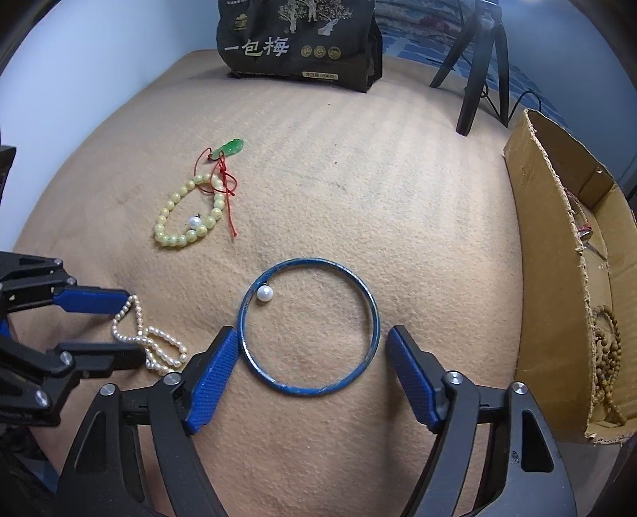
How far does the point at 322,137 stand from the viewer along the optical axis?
182 millimetres

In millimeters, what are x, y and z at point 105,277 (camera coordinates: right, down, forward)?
(-157, 10, 136)

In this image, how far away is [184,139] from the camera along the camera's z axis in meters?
0.20

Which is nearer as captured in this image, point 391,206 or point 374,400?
point 374,400

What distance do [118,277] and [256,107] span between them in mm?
210

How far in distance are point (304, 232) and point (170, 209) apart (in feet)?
0.34

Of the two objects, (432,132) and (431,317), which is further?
(432,132)

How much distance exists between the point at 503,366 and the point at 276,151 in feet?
0.70

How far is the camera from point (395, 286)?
12.3cm

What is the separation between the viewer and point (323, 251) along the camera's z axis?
134 mm

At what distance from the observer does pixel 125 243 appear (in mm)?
147

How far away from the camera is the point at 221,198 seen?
0.15 m

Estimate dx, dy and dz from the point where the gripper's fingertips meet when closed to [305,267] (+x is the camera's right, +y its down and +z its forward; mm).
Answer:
(-6, -35, 1)

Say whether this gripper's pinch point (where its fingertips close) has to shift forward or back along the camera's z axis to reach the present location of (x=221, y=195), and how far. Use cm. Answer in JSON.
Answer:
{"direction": "forward", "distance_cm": 2.3}

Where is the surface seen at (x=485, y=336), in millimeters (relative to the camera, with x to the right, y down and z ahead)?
(94, 40, 106)

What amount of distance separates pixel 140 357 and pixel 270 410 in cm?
7.6

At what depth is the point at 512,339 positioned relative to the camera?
0.10 metres

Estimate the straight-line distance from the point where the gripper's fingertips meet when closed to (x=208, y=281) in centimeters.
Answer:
6.6

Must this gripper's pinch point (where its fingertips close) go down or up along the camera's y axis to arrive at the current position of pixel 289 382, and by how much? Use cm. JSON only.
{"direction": "down", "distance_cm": 1.9}

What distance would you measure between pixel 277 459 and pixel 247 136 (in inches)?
9.21

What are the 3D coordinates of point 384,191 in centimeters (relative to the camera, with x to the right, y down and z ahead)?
(4.7, -4.9, 15.3)

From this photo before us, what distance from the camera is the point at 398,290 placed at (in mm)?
122

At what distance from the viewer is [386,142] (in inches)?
7.01

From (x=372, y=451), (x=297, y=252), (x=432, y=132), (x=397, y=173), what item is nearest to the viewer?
(x=372, y=451)

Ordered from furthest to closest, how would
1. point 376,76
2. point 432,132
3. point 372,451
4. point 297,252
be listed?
point 376,76 → point 432,132 → point 297,252 → point 372,451

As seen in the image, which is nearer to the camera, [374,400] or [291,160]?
[374,400]

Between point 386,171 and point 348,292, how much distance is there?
0.10m
